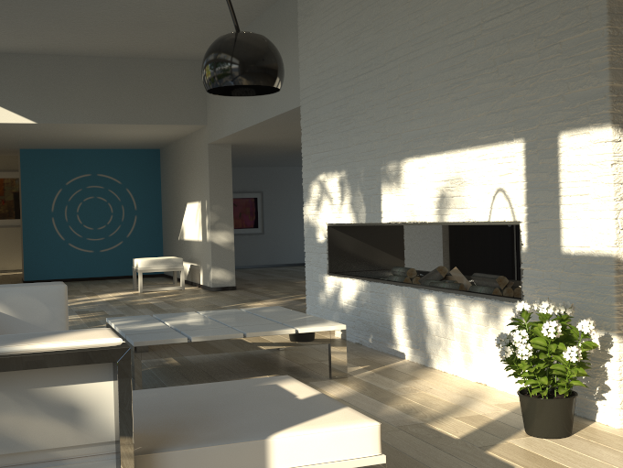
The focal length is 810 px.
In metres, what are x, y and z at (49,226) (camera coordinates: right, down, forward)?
(-4.30, -0.12, 13.25)

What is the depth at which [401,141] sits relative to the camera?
5205mm

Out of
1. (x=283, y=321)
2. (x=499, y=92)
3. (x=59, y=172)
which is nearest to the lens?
(x=499, y=92)

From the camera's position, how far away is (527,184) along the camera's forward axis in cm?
398

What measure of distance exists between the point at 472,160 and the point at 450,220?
40 cm

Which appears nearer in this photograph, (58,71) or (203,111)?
(58,71)

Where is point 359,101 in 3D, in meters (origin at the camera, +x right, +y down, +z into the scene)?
(0.34, -0.95, 5.78)

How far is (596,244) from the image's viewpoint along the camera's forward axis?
3538mm

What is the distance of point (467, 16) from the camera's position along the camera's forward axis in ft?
14.5

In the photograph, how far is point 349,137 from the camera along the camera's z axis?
5.97 meters

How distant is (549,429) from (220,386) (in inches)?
56.1

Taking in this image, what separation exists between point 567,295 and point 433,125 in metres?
1.49

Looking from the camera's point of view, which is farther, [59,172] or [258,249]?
[258,249]

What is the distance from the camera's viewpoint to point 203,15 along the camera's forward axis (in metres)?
8.31

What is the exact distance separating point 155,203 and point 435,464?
447 inches

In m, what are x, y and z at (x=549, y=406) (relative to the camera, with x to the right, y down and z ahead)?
(0.96, 0.70, 3.31)

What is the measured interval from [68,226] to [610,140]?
11246 millimetres

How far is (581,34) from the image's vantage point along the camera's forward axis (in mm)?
3575

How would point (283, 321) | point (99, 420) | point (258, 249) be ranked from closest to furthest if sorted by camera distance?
point (99, 420) < point (283, 321) < point (258, 249)

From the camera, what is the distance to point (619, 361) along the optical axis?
3472 millimetres

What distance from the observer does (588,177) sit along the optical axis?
11.7 ft

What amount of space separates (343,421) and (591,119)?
201cm

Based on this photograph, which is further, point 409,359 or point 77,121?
point 77,121
